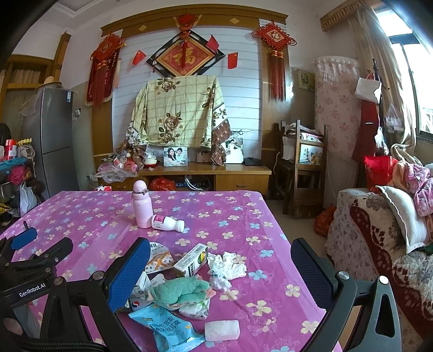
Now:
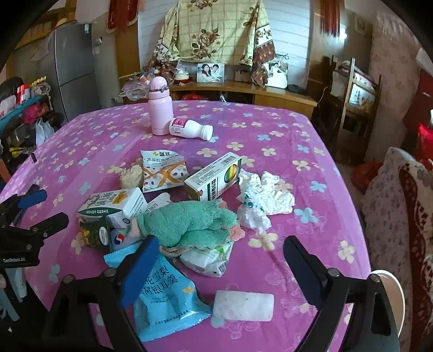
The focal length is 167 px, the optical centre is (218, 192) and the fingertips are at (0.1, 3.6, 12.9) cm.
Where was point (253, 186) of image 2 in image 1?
[217, 264]
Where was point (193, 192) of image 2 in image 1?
[180, 272]
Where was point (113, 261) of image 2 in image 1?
[136, 316]
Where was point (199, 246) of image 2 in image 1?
[190, 302]
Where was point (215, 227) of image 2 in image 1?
[197, 290]
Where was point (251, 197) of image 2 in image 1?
[216, 271]
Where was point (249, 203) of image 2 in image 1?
[215, 275]
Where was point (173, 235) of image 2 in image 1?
[174, 297]
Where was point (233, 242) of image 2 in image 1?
[209, 298]
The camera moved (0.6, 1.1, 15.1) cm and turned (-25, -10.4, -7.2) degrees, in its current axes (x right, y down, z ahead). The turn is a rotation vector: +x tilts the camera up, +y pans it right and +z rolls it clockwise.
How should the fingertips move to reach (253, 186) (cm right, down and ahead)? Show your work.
Match in image 1: (217, 264)
Lens distortion: too large to triangulate
Estimated depth ≈ 24.9 cm
Right of the camera = (x - centre x) * depth / focal length = (253 - 218) * 24.9 / 167 = 5.2 cm
Down from the camera = (y - centre y) * depth / focal length = (186 - 192) * 24.9 / 167 = -0.9 cm
Offset = (right, down, depth) - fingertips = (5.2, -0.9, 24.9) - (0.1, 3.6, 12.9) = (5.1, -4.5, 12.0) cm
Between the fingers? no
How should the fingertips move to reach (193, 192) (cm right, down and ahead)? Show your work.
Match in image 1: (180, 272)
Lens distortion: too large to triangulate
Estimated depth ≈ 22.8 cm
Right of the camera = (x - centre x) * depth / focal length = (193 - 218) * 22.8 / 167 = -3.4 cm
Down from the camera = (y - centre y) * depth / focal length = (192 - 192) * 22.8 / 167 = 0.0 cm
Offset = (right, down, depth) - fingertips = (-3.4, 0.0, 22.8) - (0.1, 3.6, 12.9) = (-3.5, -3.6, 9.9) cm
Between the fingers? no
